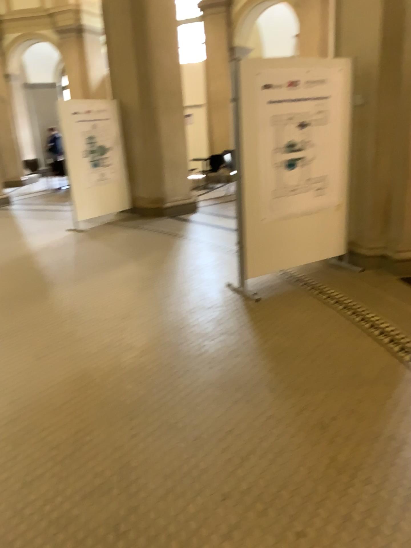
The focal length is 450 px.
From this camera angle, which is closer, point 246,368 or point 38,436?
point 38,436

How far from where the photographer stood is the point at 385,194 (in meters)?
4.27

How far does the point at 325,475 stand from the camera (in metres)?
1.98

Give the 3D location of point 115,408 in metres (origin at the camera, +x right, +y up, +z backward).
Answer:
(-0.51, -0.77, -2.54)

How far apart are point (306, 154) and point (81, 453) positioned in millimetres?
3081

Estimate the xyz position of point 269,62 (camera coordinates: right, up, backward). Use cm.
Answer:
(51, 170, -366)

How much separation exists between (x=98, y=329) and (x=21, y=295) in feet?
4.13

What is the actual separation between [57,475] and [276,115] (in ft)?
10.2

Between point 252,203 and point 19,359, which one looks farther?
point 252,203

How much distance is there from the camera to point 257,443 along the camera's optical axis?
2201 millimetres

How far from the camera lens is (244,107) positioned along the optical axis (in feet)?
11.9

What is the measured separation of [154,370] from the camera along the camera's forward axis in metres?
2.92

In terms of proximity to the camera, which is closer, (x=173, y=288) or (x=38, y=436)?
(x=38, y=436)

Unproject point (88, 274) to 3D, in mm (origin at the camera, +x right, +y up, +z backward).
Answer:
(-1274, -17, -4863)

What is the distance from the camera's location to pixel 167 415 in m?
2.46

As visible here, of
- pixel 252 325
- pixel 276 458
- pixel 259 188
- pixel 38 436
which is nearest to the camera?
pixel 276 458

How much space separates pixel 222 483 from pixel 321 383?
0.96 m

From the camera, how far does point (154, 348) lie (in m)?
3.20

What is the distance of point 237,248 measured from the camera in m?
4.09

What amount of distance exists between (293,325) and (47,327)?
6.43ft

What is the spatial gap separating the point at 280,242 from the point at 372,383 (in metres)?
1.81

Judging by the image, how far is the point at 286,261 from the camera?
4.28 m

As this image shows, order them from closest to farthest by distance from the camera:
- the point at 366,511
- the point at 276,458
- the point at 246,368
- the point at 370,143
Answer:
the point at 366,511 < the point at 276,458 < the point at 246,368 < the point at 370,143
